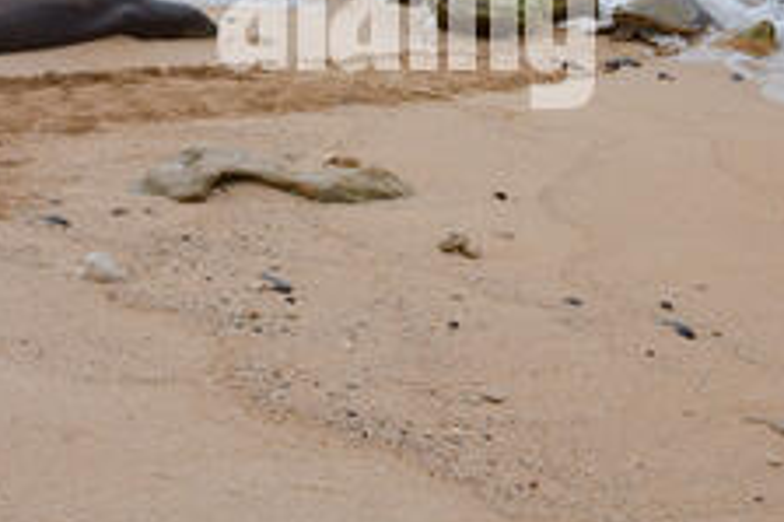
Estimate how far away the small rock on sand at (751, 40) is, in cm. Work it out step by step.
Endpoints: (725, 46), (774, 24)
Physical size ≈ 32.5 cm
Apparent size = √((774 − 725)² + (46 − 24)²) = 54 px
Focal length ≈ 1500 px
Depth = focal length × physical size ÷ apparent size = 1500 × 32.5 ÷ 54 = 902.8 cm
